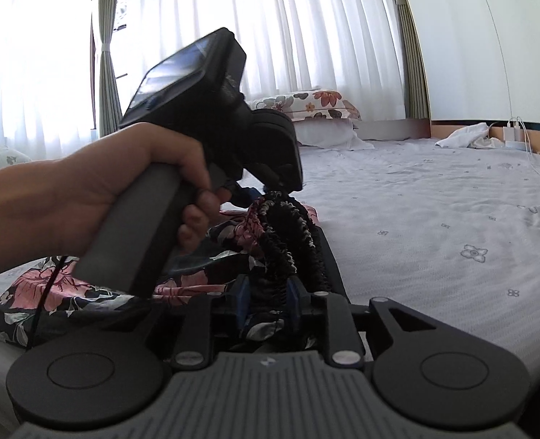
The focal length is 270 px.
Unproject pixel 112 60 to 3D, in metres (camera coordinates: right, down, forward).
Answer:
(-1.192, -1.198, 1.528)

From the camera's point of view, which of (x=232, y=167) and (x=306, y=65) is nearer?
(x=232, y=167)

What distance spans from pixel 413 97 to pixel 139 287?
1986 millimetres

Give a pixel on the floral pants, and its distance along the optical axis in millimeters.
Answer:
[73,296], 169 millimeters

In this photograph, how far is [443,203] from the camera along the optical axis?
339 millimetres

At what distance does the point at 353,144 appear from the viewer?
1269 millimetres

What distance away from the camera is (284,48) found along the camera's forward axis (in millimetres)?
1531

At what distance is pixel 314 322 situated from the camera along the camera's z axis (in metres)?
0.086

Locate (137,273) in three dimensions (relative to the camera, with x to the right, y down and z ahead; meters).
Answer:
(-0.063, 0.026, 0.115)

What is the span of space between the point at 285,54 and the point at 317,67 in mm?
236

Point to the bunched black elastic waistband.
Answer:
(293, 238)

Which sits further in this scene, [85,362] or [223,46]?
[223,46]

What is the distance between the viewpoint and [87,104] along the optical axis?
149.7cm

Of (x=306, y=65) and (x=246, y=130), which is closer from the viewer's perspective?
(x=246, y=130)

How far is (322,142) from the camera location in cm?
128.2

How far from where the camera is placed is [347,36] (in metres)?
1.499

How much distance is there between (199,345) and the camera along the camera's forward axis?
0.061 metres

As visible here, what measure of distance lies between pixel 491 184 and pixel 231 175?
0.495 meters

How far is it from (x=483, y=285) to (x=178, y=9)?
218.8 centimetres
